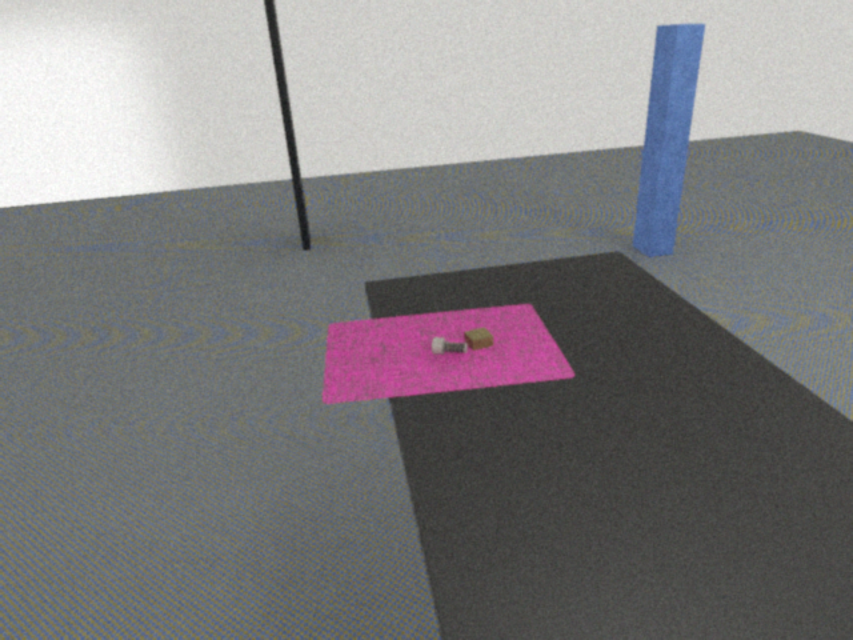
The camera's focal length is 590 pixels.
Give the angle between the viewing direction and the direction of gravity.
63 degrees
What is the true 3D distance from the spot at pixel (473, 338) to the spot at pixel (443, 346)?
6.2 centimetres
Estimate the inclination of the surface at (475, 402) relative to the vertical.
90 degrees
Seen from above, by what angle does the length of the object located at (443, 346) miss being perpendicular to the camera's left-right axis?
74 degrees
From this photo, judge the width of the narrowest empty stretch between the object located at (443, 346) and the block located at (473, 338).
1.3 centimetres
